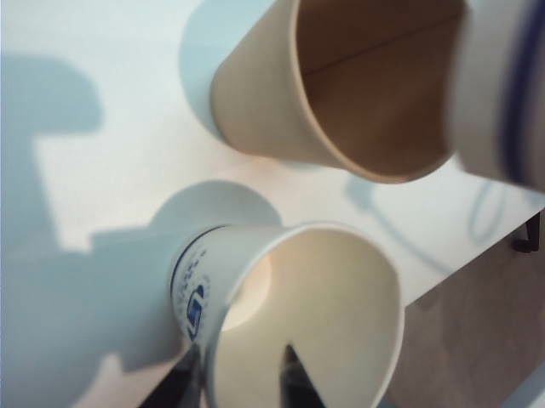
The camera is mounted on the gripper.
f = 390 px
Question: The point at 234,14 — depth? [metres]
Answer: 0.186 metres

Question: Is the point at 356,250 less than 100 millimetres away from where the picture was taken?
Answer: no

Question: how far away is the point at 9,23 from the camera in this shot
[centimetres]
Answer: 14.4 centimetres

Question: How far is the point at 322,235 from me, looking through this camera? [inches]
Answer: 5.5 inches

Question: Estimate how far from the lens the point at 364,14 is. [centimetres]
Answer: 14.6 centimetres

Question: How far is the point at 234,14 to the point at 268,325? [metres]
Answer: 0.151 metres

